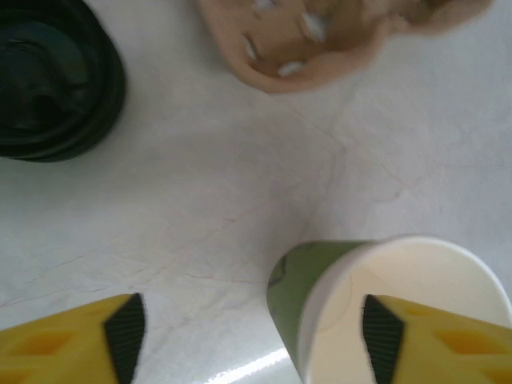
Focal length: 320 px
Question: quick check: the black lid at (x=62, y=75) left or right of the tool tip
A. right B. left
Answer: B

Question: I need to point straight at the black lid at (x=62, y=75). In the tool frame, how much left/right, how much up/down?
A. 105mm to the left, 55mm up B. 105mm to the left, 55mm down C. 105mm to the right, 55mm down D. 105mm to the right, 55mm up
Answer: A

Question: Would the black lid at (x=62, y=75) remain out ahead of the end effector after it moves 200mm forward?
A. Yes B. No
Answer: B

